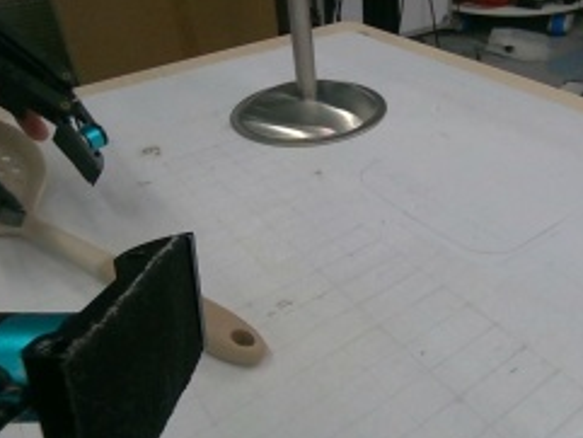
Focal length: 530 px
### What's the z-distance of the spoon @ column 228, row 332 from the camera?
roughly 265 millimeters

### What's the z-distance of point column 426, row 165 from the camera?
roughly 402 millimeters

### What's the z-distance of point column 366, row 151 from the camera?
roughly 433 millimeters

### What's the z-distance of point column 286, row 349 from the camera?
roughly 267 millimeters

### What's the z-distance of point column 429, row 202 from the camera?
roughly 360 millimeters

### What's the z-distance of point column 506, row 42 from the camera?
roughly 2656 millimeters

